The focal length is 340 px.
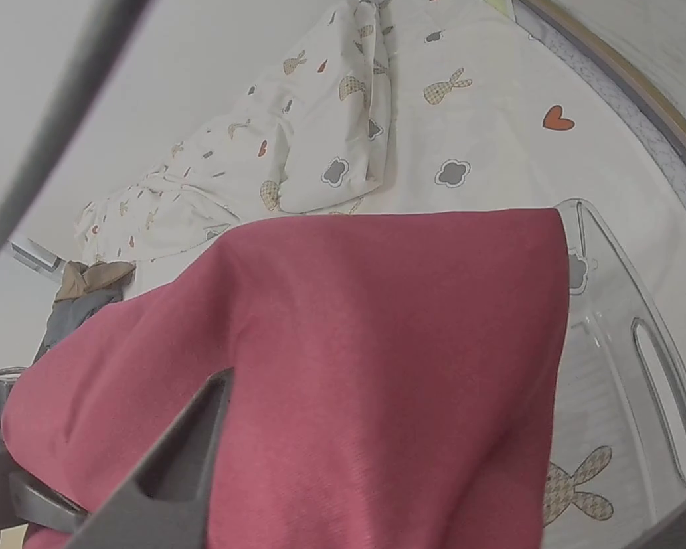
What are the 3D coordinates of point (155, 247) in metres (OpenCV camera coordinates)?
(-0.549, -0.062, 0.919)

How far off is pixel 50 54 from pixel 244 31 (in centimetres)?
75.6

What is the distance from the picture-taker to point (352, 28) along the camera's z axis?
25.71 inches

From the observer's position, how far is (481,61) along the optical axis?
47.7cm

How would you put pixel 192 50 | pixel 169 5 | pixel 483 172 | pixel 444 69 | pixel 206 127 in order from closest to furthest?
pixel 483 172
pixel 444 69
pixel 169 5
pixel 192 50
pixel 206 127

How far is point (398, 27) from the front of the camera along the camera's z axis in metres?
0.679

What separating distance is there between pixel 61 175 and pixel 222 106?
40.37 inches

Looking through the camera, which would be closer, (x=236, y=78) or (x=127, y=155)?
(x=236, y=78)

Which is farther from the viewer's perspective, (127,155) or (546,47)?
(127,155)

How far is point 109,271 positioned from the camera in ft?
3.115

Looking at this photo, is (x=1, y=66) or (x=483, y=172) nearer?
(x=483, y=172)

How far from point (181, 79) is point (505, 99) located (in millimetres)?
1009

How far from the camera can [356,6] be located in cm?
71.2

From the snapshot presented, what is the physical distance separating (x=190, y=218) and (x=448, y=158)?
0.591m

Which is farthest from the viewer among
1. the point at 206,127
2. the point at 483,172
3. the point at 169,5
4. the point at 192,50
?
the point at 206,127

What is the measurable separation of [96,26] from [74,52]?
16.6 cm

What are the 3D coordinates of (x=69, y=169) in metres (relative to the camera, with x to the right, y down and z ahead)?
(-1.302, -0.458, 1.265)

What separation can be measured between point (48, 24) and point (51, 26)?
13 millimetres

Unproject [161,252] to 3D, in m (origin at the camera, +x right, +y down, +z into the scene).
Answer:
(-0.515, -0.048, 0.902)

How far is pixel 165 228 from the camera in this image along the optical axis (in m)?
0.853

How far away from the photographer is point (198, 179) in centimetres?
85.2

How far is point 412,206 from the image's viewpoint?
44.7cm

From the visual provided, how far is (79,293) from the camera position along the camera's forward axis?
857 millimetres
